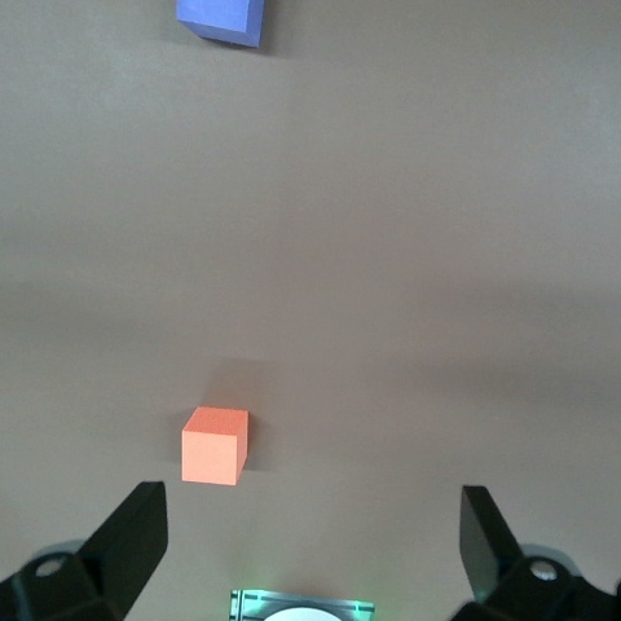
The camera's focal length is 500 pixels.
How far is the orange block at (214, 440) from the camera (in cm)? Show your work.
Real size ≈ 8.4 cm
Edge pixels: (213, 482), (216, 407)
Apparent size = √((216 − 213)² + (482 − 407)²) = 75 px
Distance from the camera = focal length × real size ÷ apparent size = 500 × 8.4 ÷ 75 = 56.0 cm
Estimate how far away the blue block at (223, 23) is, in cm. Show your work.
Real size ≈ 6.7 cm
Edge pixels: (183, 23), (260, 23)
Apparent size = 260 − 183 = 77 px
Distance from the camera = focal length × real size ÷ apparent size = 500 × 6.7 ÷ 77 = 43.5 cm
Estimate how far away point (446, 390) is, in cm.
58.3
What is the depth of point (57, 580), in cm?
10.1
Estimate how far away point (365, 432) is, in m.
0.600
